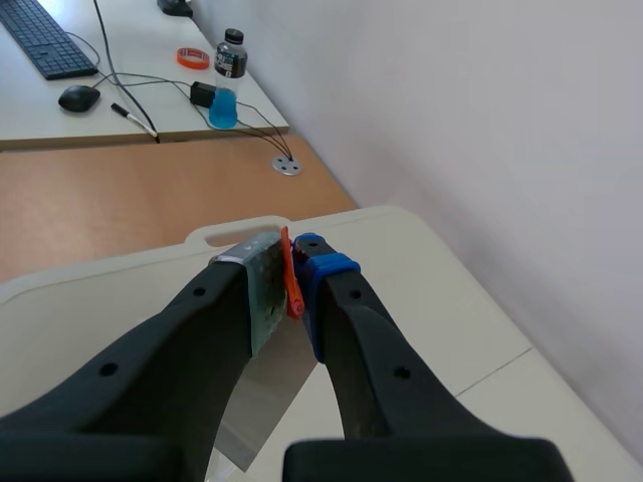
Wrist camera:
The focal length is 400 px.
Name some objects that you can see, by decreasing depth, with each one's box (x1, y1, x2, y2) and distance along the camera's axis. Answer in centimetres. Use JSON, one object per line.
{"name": "black power adapter", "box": [190, 81, 216, 108], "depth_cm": 97.6}
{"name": "black keyboard", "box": [0, 0, 97, 80], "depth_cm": 93.3}
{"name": "clear plastic bottle", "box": [209, 28, 247, 129], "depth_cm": 86.7}
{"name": "black computer mouse", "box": [58, 85, 100, 112], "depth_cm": 83.9}
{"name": "white cutting board", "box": [0, 207, 643, 482], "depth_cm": 33.3}

